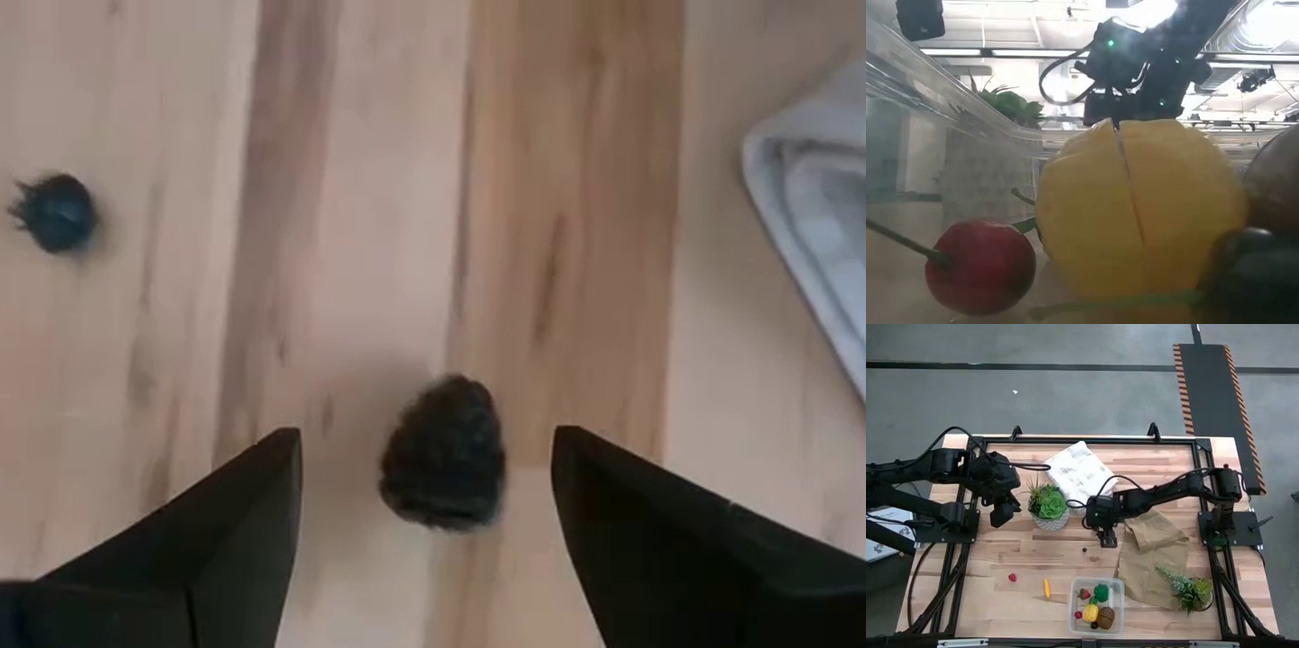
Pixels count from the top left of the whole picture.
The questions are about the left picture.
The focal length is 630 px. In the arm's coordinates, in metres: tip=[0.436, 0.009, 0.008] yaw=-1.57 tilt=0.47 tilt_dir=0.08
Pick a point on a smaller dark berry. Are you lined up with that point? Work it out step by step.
Smaller dark berry: pixel (58, 212)
Where the gripper would land: (437, 451)
Offset right in the image ≈ -0.073 m
Offset up in the image ≈ 0.044 m
Image right, in the arm's axes = (cos(yaw), sin(yaw)) = (cos(-1.57), sin(-1.57)) = (0.001, -1.000)
Image up, in the arm's axes = (-sin(yaw), cos(yaw)) = (1.000, 0.001)
Move = offset right · image right + offset up · image up = -0.073 · (0.001, -1.000) + 0.044 · (1.000, 0.001) = (0.044, 0.073) m
Goal = tip + move = (0.436, 0.009) + (0.044, 0.073) = (0.480, 0.082) m
Length of the move = √(0.044² + 0.073²) = 0.085 m
Lined up (within 0.02 m)? 0.085 ≥ 0.02, so no
